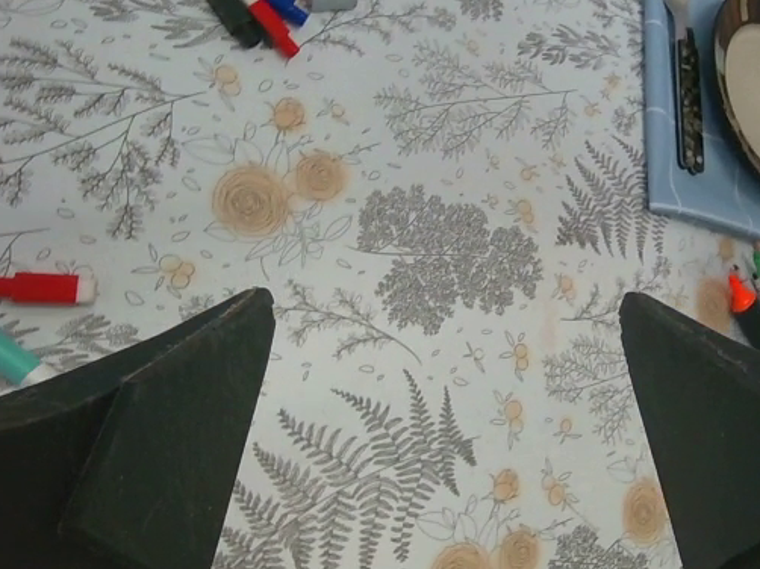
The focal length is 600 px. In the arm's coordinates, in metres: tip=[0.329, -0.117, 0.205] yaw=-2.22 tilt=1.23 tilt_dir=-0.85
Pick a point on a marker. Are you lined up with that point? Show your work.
Marker: pixel (0, 351)
Going straight down, the gripper lands at: (265, 358)
Error right in the picture: about -0.110 m
Error up in the picture: about -0.004 m
Picture right, in the arm's axes = (cos(yaw), sin(yaw)) = (cos(-2.22), sin(-2.22)) = (-0.605, -0.797)
Picture up, in the arm's axes = (-sin(yaw), cos(yaw)) = (0.797, -0.605)
Move = error right * picture right + error up * picture up = -0.110 * (-0.605, -0.797) + (-0.004) * (0.797, -0.605) = (0.063, 0.090) m
New position = tip + move = (0.329, -0.117) + (0.063, 0.090) = (0.392, -0.027) m
Length of the move = sqrt(0.063^2 + 0.090^2) = 0.110 m
Lined up (within 0.02 m)? 0.110 >= 0.02, so no
